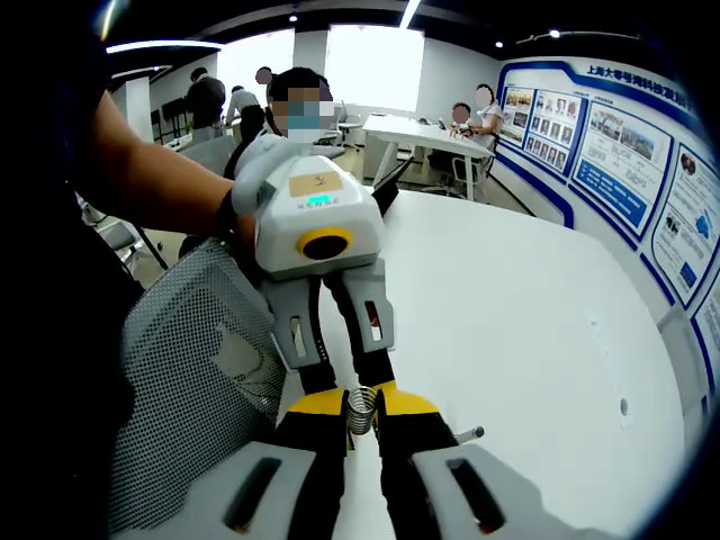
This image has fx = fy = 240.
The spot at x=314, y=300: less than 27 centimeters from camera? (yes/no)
Yes.
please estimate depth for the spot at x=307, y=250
11.4 centimeters.
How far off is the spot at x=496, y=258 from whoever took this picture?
45.8 centimeters.
